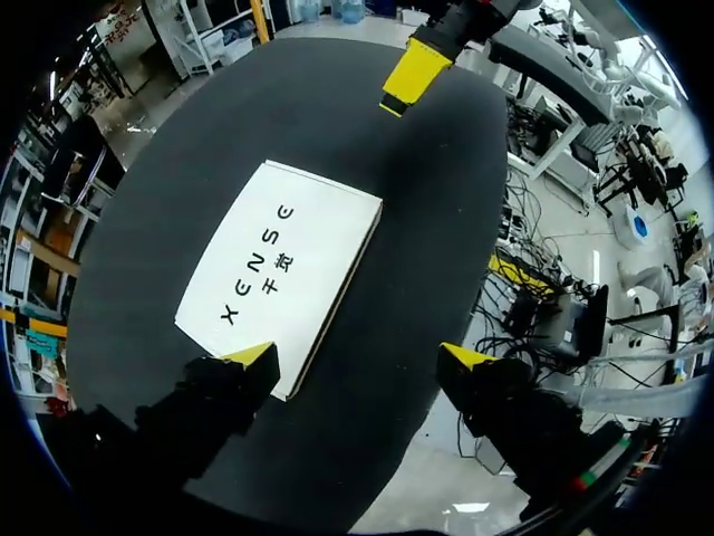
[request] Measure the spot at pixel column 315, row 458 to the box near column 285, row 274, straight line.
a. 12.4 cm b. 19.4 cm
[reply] b
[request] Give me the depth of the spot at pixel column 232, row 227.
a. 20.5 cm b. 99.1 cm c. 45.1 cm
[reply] a
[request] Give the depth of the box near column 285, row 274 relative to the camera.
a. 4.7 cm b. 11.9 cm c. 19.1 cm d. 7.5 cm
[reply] c
